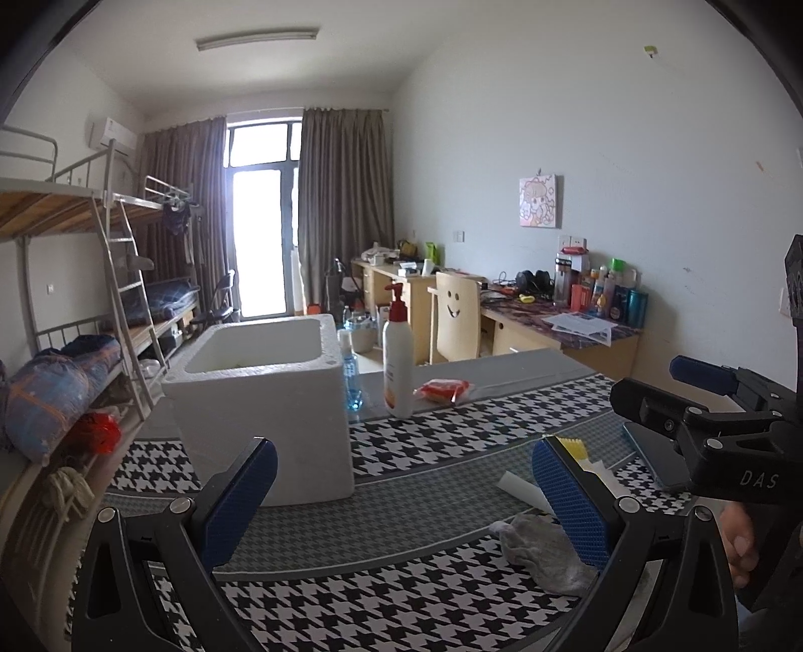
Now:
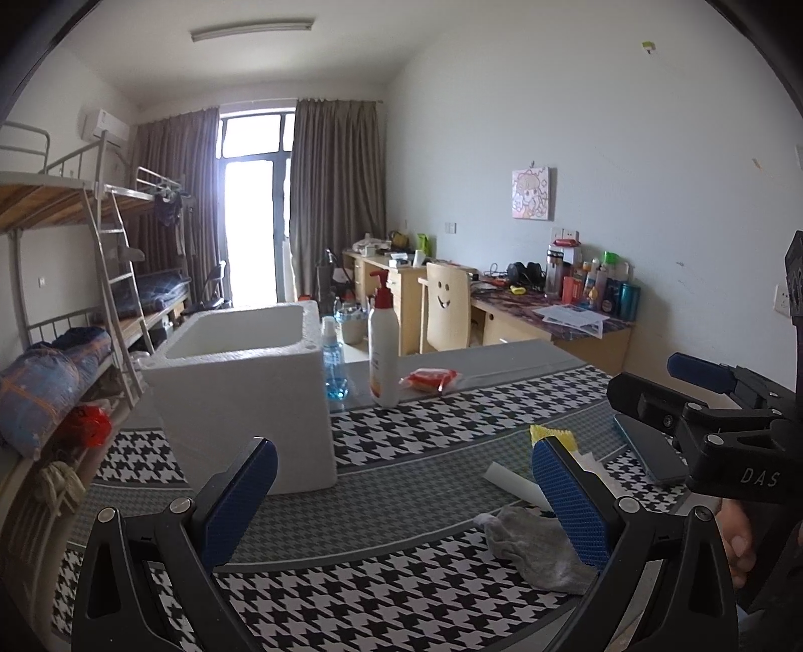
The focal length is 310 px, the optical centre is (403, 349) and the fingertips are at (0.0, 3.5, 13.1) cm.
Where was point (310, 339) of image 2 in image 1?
[330, 354]
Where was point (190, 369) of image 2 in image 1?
[211, 383]
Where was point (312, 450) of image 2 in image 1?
[331, 461]
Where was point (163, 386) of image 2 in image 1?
[183, 399]
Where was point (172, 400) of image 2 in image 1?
[192, 413]
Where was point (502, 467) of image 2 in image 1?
[514, 476]
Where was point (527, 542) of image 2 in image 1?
[539, 548]
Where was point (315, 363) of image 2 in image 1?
[335, 378]
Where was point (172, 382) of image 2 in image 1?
[193, 396]
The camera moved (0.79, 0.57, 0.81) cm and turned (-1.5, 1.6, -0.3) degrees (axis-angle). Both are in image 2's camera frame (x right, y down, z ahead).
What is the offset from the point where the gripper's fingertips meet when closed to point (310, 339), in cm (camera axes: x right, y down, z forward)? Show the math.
In image 1: (330, 354)
Lens distortion: too large to triangulate
Estimated depth: about 25.8 cm
Right of the camera: about -8.0 cm
Down from the camera: about -0.9 cm
From the fingertips = (right, down, depth) - fingertips = (-8.0, -0.9, 25.8) - (0.0, 3.5, 13.1) = (-8.0, -4.4, 12.7) cm
Is that point where the fingertips would close? no
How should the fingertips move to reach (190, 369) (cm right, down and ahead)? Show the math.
In image 1: (211, 383)
Lens distortion: too large to triangulate
Estimated depth: about 20.4 cm
Right of the camera: about -16.9 cm
Down from the camera: about 1.6 cm
From the fingertips = (right, down, depth) - fingertips = (-16.9, 1.6, 20.4) - (0.0, 3.5, 13.1) = (-16.9, -1.9, 7.3) cm
Is that point where the fingertips would close? no
